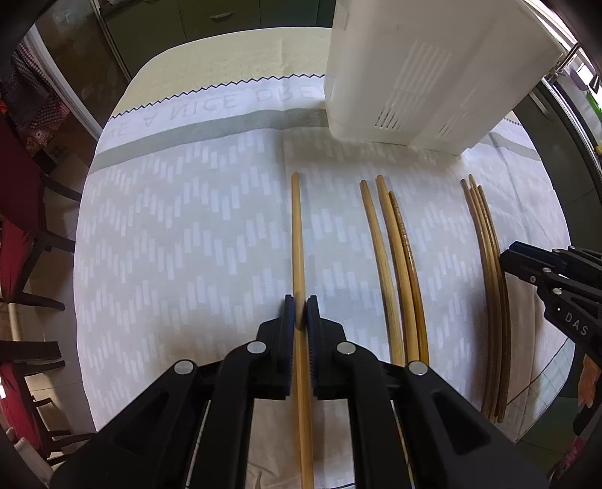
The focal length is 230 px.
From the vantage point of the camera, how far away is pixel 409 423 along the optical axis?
1.91 inches

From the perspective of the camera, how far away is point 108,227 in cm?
13.4

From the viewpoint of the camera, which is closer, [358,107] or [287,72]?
[358,107]

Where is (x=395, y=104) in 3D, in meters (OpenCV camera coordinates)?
(0.061, -0.089, 0.116)

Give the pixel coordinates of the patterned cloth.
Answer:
(169, 226)

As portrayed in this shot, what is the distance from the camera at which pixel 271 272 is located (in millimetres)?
133

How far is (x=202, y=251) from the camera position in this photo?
0.438ft

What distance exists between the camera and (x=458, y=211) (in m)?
0.151

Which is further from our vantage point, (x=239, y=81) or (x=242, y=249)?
(x=239, y=81)

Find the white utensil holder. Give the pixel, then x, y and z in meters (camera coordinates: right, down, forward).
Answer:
(414, 75), at (0.064, -0.095, 0.091)

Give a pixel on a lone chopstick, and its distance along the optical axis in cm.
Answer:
(297, 226), 14.0 cm

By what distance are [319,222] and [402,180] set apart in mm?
73

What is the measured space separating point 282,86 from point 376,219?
146 mm

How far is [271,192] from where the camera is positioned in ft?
0.476

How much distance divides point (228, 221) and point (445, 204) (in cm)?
15.8

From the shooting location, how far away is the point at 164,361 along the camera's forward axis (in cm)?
11.5

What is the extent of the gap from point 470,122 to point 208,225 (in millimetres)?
203

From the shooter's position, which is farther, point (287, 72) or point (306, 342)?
point (287, 72)

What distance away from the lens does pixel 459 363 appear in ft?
0.402

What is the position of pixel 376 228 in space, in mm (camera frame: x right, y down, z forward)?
(49, -12, 140)
